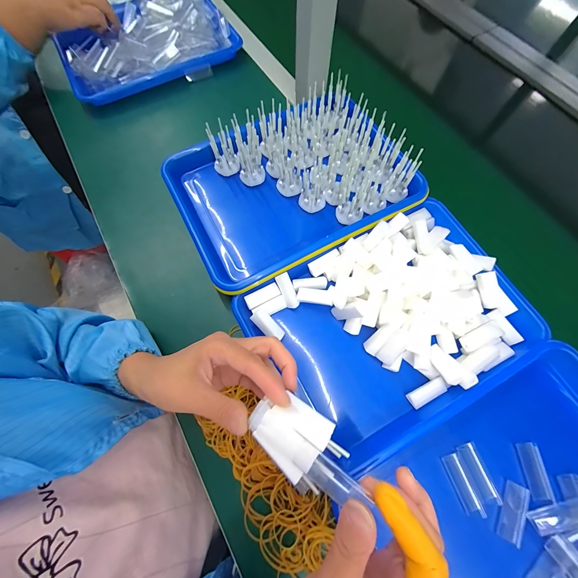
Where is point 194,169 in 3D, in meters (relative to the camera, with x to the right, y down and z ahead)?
(-0.149, -0.190, 0.410)

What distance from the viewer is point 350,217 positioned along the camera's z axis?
0.365 metres

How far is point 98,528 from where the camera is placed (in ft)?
0.612

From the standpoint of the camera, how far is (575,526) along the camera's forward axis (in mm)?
253

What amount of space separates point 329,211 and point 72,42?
2.088 feet

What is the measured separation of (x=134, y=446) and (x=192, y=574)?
0.124 metres

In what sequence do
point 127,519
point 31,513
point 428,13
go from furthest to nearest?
point 428,13, point 127,519, point 31,513

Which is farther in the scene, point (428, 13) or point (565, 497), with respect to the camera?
point (428, 13)

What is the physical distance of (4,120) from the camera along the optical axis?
2.031ft

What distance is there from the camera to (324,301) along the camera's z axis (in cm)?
32.5

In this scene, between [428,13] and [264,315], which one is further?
[428,13]

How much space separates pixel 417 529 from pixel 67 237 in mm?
1183

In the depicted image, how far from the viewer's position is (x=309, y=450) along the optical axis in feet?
0.580

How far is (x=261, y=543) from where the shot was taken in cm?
26.8

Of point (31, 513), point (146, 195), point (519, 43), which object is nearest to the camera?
point (31, 513)

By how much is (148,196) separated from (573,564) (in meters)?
0.690

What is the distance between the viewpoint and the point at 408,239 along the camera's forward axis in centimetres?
37.1

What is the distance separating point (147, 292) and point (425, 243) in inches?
16.45

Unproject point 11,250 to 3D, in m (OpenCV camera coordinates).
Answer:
(-1.276, -0.176, 1.189)

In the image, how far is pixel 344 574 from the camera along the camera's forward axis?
14.2 cm

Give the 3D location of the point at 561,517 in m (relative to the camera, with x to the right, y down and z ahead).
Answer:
(0.272, 0.228, 0.257)

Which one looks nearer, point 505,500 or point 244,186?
point 505,500

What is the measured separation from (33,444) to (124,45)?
640mm
